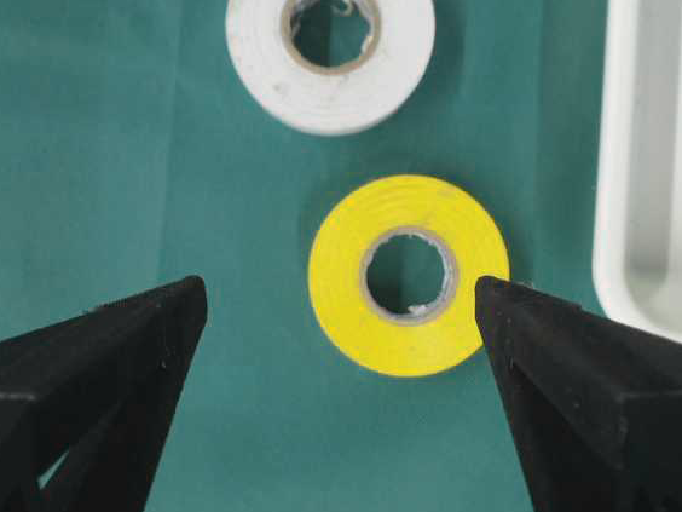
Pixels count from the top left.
Estimate the true distance between point (293, 381) and the yellow roll at (406, 276). (in cm)

Just about 5.9 centimetres.

What's the z-distance of the yellow roll at (406, 276) from the camera (cm)?

Close to 29.7 centimetres.

From the camera, how far is point (67, 190) (cm)?

Maybe 29.2 centimetres.

